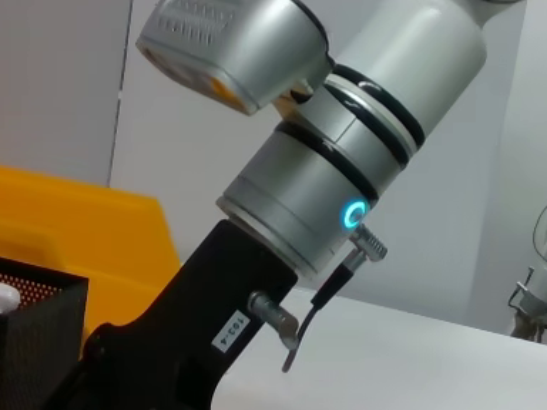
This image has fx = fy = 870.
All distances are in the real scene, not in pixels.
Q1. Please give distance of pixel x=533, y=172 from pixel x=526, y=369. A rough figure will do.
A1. About 182cm.

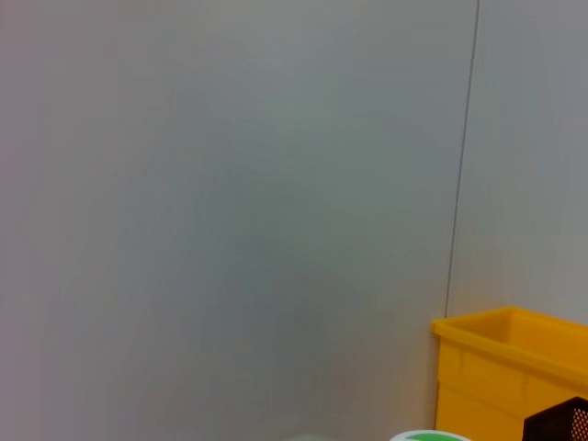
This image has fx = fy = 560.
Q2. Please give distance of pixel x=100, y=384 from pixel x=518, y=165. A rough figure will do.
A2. About 47cm.

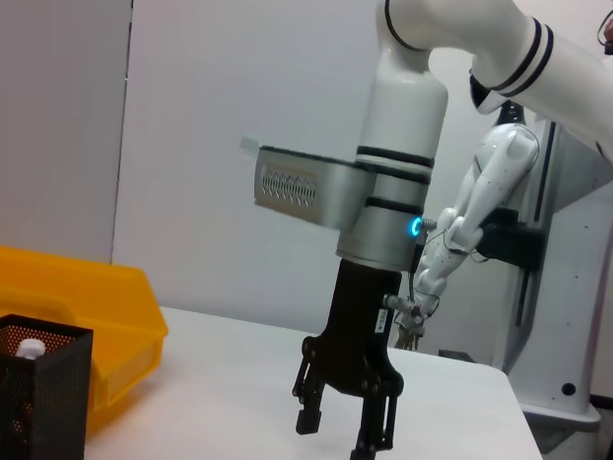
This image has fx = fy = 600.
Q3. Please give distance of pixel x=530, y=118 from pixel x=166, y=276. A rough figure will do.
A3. About 166cm.

